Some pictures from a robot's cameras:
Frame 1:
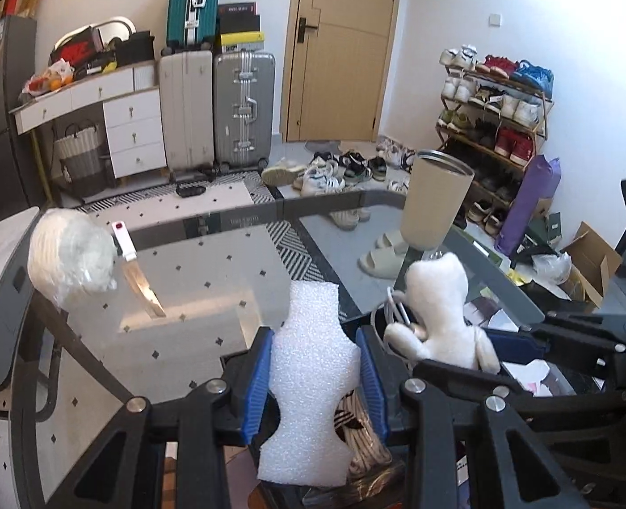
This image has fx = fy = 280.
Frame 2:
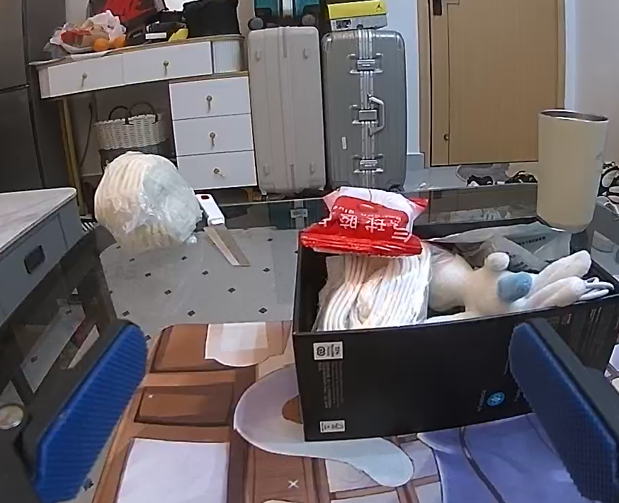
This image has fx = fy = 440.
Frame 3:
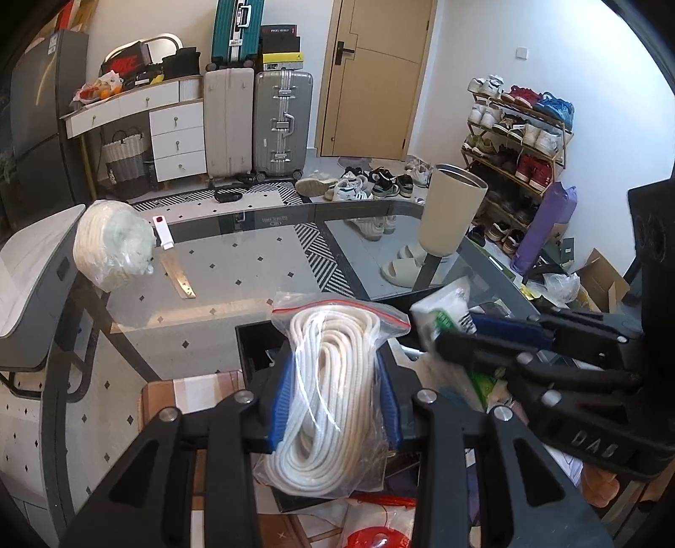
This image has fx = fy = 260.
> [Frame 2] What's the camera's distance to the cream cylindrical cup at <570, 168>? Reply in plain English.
The cream cylindrical cup at <570, 168> sits about 38.9 centimetres away.
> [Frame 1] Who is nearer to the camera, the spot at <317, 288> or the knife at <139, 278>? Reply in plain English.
The spot at <317, 288>, it seems.
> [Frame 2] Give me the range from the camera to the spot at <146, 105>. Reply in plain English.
182.0 centimetres or so.
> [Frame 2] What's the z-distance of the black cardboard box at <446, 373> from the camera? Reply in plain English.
Estimated at 19.6 centimetres.
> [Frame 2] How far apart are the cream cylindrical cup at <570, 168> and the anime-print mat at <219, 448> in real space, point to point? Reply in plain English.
It's about 40.9 centimetres.
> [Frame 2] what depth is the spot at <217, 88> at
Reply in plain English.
Roughly 164.1 centimetres from the viewpoint.
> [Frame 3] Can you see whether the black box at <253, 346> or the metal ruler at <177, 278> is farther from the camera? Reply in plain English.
It would be the metal ruler.
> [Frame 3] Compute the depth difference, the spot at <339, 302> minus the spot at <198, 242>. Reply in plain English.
Looks like -21.0 centimetres.
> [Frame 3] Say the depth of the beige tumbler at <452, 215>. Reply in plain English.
About 32.3 centimetres.
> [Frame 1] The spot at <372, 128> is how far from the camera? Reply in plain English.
The depth is 229.7 centimetres.
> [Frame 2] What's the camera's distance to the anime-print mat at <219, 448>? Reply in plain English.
Roughly 21.3 centimetres.
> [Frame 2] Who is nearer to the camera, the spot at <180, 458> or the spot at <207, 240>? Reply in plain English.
The spot at <180, 458> is nearer.
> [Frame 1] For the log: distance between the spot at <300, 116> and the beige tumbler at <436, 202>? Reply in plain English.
Just about 196.7 centimetres.
